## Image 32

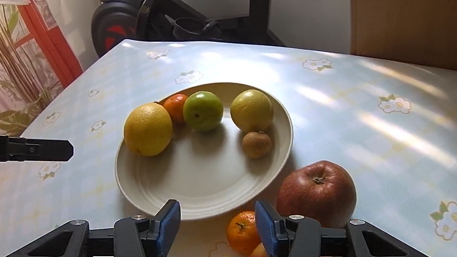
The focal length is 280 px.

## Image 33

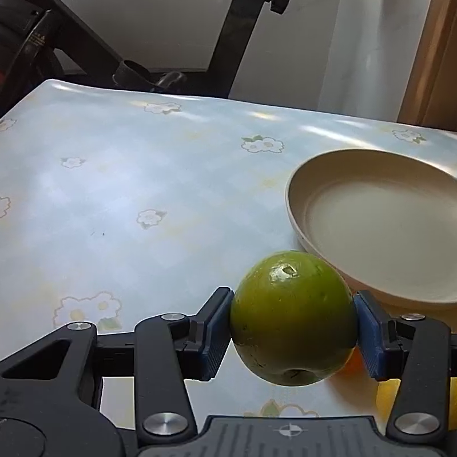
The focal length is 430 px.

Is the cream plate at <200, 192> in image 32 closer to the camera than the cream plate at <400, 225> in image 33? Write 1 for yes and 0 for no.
1

